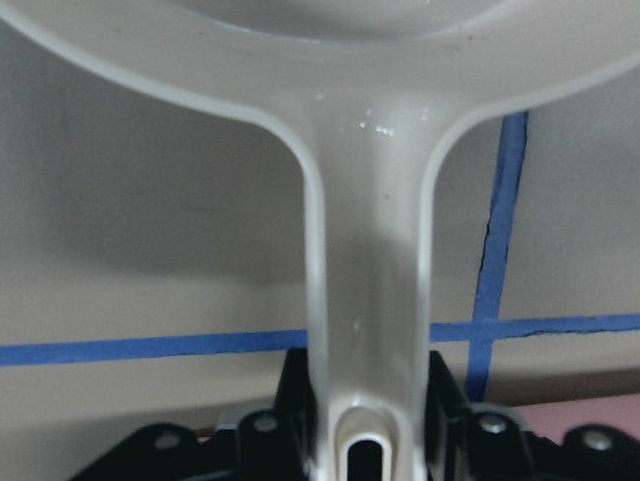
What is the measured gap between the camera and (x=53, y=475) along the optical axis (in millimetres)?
227

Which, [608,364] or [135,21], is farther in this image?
[608,364]

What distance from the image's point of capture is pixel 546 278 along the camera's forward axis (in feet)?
0.70

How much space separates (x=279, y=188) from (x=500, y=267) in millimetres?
92

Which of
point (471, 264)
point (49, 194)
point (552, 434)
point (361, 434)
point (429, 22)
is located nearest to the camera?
point (361, 434)

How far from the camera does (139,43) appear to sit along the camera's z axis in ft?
0.45

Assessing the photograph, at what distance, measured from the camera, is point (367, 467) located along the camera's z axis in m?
0.14

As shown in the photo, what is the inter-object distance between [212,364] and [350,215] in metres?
0.10

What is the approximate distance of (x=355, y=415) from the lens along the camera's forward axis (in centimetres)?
14.2

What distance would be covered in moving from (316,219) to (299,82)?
4.0 centimetres

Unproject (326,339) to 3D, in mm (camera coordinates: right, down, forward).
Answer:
(2, 25, 136)

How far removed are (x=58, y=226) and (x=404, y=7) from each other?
0.14 metres

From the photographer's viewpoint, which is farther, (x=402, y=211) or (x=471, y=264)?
(x=471, y=264)

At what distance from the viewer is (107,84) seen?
173mm

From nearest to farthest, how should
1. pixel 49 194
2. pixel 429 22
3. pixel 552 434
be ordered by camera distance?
1. pixel 429 22
2. pixel 49 194
3. pixel 552 434

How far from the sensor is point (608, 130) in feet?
0.64

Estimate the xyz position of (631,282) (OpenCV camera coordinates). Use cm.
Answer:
(12.7, 1.7, 21.8)

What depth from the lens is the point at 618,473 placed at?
0.09 meters

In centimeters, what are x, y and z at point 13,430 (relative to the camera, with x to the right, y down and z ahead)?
(-12.5, 7.7, 21.6)

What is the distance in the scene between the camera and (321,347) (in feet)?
0.44

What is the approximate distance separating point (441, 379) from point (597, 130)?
121mm

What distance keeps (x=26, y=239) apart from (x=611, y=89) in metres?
0.21

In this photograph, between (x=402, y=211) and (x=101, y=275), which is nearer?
(x=402, y=211)
